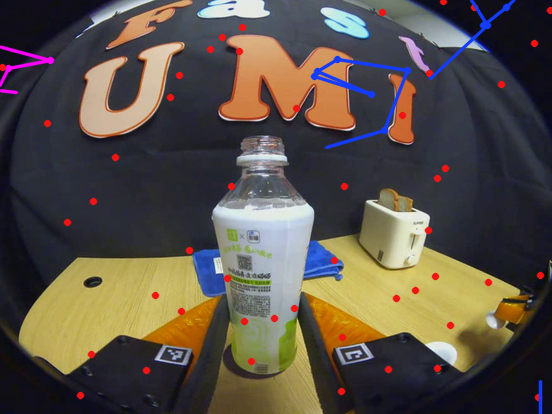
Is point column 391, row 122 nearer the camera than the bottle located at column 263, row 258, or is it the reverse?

bottle located at column 263, row 258

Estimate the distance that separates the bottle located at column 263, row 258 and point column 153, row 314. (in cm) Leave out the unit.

32.8

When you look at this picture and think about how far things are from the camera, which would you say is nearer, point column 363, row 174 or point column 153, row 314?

point column 153, row 314

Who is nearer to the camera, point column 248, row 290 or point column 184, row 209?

point column 248, row 290

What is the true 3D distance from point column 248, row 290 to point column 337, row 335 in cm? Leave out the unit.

5.9

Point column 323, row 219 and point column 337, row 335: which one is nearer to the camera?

point column 337, row 335

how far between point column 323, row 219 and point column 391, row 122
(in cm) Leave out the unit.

40.4

